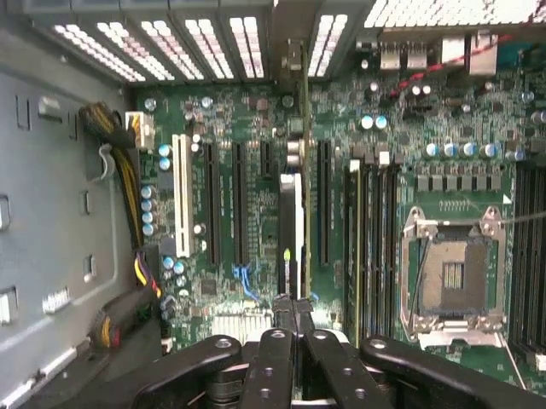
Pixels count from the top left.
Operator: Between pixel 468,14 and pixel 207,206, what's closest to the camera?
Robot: Pixel 468,14.
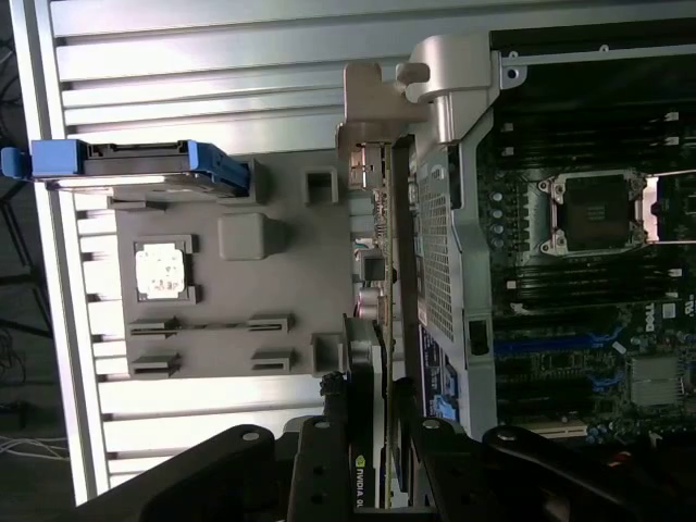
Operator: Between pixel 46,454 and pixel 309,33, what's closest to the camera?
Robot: Pixel 309,33.
